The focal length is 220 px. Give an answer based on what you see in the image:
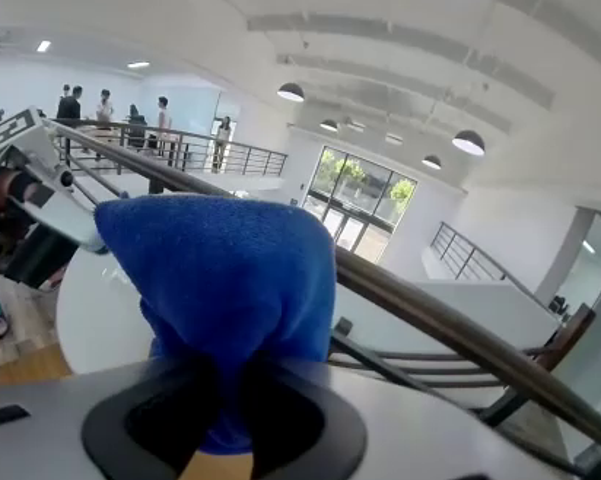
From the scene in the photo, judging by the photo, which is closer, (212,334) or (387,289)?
(212,334)

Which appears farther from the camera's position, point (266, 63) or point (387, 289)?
point (266, 63)

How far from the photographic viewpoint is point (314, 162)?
8.069 meters

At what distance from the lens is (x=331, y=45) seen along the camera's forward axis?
3.816 metres

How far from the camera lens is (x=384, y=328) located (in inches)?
84.10

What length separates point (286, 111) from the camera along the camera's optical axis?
6.678 metres

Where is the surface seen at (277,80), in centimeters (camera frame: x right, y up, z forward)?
(-39.3, 442.3, 541.8)

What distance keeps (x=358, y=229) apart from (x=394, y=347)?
6.323 meters

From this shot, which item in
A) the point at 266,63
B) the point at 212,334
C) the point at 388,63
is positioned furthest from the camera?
the point at 266,63

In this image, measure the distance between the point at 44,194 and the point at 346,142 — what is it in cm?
796.6

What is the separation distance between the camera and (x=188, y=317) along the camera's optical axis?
8.7cm

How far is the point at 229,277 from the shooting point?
0.088 m

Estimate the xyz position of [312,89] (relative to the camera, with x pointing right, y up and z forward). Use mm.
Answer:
(615, 4688, 6342)

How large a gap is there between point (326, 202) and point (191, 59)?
638.7 cm

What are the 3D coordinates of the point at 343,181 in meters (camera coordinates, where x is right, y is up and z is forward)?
(1.591, 2.081, 8.059)

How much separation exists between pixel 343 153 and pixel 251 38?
15.835ft

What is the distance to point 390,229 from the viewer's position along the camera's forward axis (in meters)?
7.671

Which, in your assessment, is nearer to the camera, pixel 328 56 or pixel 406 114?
pixel 328 56

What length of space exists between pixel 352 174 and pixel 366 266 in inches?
311.39

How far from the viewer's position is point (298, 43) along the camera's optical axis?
3.981 metres

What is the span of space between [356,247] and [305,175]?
3.219 meters

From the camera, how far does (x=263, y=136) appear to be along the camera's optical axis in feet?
21.591

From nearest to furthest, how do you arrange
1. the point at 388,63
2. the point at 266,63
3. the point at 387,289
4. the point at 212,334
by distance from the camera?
the point at 212,334 → the point at 387,289 → the point at 388,63 → the point at 266,63
